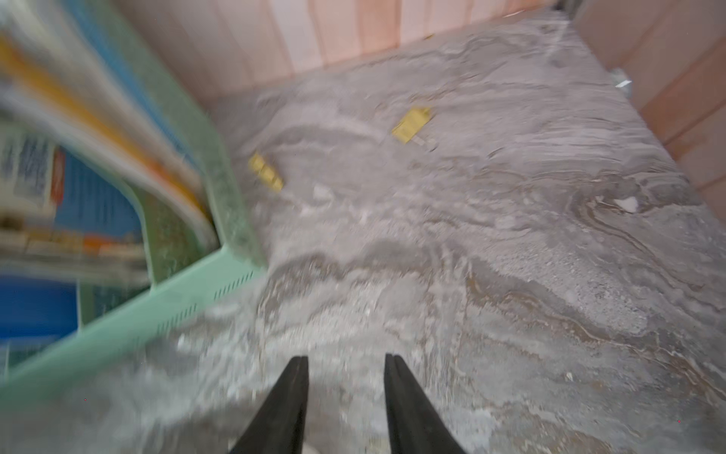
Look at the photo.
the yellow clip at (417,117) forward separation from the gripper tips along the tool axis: 293 millimeters
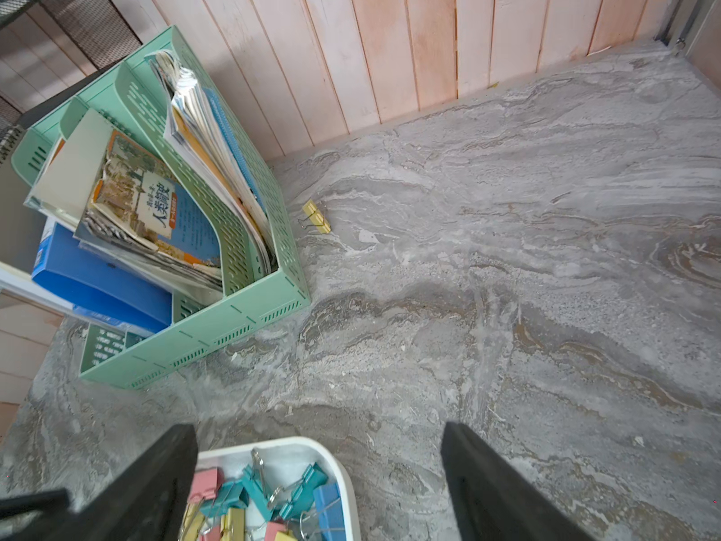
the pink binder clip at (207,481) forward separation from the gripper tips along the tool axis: 141 millimeters
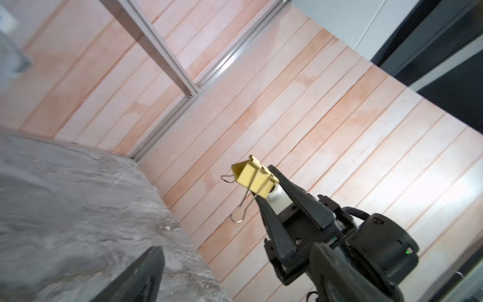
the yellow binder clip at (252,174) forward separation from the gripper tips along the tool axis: 74 millimeters
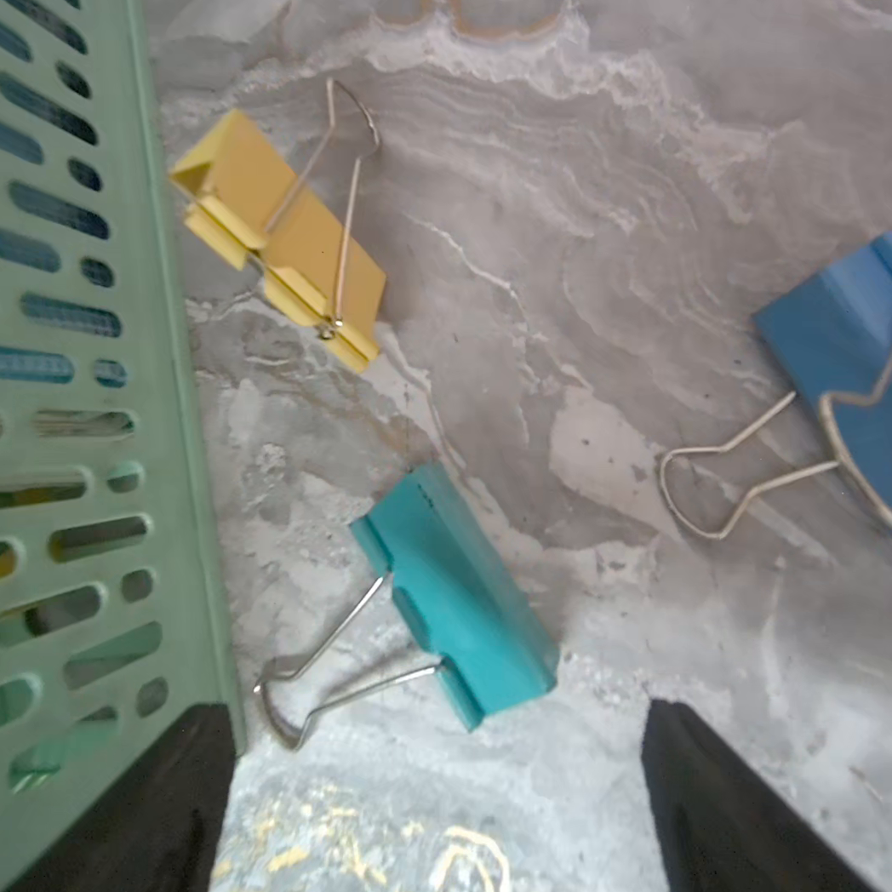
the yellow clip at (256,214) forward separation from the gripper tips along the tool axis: 50 millimeters
